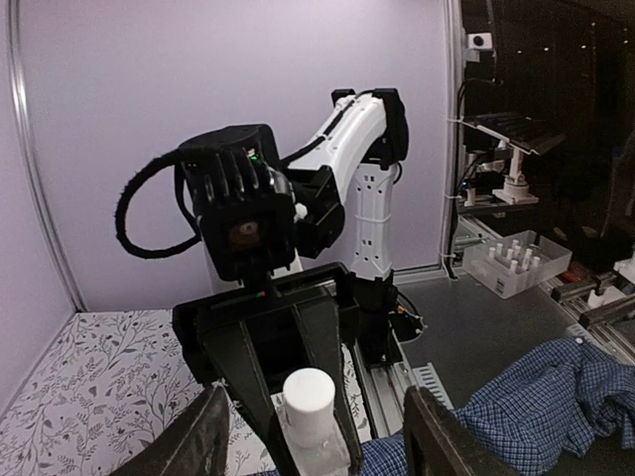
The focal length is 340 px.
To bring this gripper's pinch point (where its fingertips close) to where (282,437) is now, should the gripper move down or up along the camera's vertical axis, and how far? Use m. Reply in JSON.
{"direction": "down", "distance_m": 0.031}

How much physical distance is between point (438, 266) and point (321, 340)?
2.543 ft

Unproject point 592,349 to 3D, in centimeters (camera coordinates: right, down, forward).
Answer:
(50.1, 20.9, 44.1)

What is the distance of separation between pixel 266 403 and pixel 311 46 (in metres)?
0.675

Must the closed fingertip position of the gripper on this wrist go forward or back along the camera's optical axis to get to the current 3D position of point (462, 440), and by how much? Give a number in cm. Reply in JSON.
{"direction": "back", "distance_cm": 3.0}

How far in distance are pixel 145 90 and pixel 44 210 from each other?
418 millimetres

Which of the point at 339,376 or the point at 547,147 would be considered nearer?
the point at 339,376

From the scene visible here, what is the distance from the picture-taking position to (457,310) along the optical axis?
2.226ft

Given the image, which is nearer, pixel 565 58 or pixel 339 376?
pixel 339 376

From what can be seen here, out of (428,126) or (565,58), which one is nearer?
(428,126)

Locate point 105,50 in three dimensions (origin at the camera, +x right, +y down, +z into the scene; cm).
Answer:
(-46.1, -40.5, 57.4)

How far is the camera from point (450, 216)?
78.7cm

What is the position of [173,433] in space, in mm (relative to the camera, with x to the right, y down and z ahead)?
(-32, 45, 63)

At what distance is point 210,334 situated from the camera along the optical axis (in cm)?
14.9

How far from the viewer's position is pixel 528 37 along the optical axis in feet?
7.733

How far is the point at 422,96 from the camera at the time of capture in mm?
682

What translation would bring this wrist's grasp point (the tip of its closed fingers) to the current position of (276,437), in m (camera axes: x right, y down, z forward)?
(-0.016, 0.031, 0.025)

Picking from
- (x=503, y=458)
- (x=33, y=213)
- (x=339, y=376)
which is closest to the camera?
(x=339, y=376)

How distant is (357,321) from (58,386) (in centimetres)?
68.3

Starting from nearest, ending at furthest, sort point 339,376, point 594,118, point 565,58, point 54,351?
point 339,376
point 54,351
point 565,58
point 594,118

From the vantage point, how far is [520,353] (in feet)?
1.746

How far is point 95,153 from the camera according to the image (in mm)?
661

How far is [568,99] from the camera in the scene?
97.86 inches

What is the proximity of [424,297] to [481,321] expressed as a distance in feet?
0.483

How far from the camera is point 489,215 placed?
120.0cm

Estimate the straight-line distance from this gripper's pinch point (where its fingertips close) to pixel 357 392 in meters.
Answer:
0.474

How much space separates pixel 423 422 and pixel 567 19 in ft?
12.578
